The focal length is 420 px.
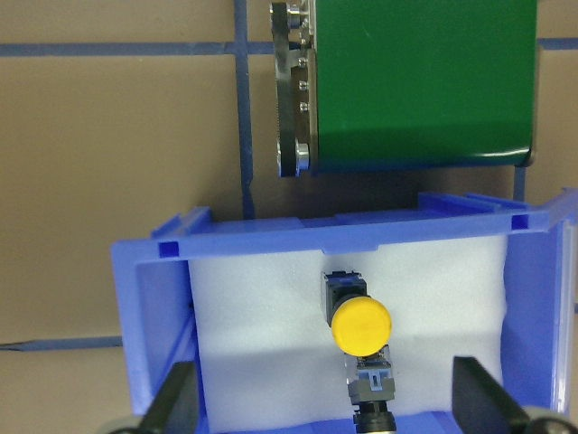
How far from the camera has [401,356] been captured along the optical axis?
1.130ft

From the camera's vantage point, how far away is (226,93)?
1.115 ft

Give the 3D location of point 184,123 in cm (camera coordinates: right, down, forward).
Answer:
(-8.6, -7.6, 34.1)

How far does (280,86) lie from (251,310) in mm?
171

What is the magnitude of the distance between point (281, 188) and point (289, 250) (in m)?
0.140

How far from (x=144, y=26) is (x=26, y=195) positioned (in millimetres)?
165

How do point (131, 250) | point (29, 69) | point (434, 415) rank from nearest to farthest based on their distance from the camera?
point (131, 250) < point (29, 69) < point (434, 415)

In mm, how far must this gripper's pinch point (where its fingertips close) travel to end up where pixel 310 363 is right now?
191

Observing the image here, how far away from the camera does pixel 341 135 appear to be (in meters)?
0.280

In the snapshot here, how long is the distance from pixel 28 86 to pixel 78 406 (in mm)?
272

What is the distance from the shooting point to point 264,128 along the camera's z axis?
34.5 cm

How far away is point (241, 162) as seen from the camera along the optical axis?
0.347 m

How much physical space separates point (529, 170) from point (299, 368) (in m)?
0.261

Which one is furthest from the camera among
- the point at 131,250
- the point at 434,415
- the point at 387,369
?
the point at 434,415

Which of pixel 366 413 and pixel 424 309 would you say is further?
pixel 424 309

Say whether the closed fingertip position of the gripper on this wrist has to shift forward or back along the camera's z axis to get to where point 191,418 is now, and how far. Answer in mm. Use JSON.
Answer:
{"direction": "back", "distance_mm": 23}

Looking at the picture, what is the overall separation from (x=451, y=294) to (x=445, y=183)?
3.67 inches

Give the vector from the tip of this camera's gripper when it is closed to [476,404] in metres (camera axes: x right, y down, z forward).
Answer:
(0.044, -0.001, -0.034)

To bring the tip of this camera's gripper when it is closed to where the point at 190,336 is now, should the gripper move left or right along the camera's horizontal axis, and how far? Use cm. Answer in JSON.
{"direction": "left", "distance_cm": 8.9}

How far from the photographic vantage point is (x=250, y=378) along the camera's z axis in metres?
0.339

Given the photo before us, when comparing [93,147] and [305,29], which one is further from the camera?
[93,147]

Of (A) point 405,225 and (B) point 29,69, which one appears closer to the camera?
(A) point 405,225

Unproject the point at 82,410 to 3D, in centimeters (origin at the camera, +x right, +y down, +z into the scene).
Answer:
(-18.3, 16.9, 36.7)

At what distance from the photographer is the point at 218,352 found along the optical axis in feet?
1.098

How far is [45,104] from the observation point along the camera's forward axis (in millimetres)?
331

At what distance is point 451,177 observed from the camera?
361 mm

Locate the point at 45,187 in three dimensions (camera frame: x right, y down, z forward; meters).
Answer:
(-0.198, -0.024, 0.339)
